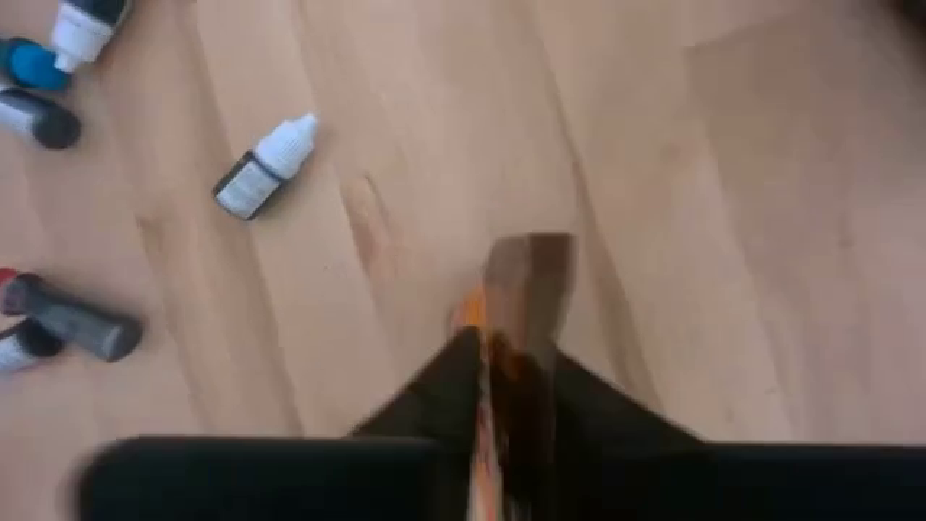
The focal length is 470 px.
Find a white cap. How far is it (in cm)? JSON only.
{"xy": [284, 149], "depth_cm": 18.0}
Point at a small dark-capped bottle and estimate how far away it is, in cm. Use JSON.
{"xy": [36, 117], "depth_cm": 19.2}
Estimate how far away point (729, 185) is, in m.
0.17
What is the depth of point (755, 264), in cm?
17.0
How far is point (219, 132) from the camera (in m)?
0.20
